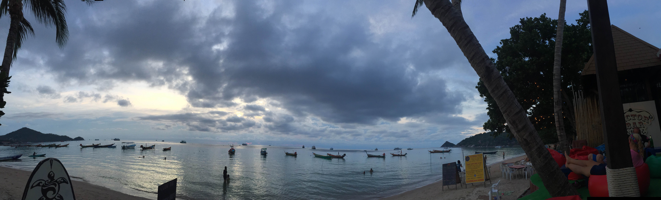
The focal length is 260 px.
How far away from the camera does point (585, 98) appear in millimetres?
10484

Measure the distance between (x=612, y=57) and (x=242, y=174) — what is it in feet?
119

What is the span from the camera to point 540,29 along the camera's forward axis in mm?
16547

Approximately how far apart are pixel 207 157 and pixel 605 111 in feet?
259

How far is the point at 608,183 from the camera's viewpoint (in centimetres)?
208

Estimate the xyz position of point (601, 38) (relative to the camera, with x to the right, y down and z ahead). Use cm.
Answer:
(217, -49, 211)

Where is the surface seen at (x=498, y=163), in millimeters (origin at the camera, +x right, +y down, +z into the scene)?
(21524, 8181, 33875)

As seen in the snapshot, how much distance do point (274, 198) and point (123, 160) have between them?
147 feet

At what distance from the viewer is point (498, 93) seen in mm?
3697

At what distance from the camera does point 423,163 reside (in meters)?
60.1

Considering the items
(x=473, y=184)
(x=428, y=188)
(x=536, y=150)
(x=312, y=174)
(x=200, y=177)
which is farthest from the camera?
(x=312, y=174)

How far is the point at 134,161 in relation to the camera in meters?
47.3

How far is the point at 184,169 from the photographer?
3775cm

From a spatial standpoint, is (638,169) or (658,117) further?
(658,117)

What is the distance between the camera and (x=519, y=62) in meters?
15.7

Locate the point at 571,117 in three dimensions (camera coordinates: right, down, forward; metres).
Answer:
(14.66, 1.09, 16.05)

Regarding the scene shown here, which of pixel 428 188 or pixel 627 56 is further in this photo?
pixel 428 188

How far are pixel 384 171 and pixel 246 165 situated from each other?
25.3 metres

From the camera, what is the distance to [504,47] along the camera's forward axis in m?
17.3

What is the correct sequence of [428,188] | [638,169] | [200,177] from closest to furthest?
1. [638,169]
2. [428,188]
3. [200,177]

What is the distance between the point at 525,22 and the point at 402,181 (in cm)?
1908

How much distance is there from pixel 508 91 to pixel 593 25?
165 cm

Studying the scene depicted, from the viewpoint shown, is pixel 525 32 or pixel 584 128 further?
pixel 525 32
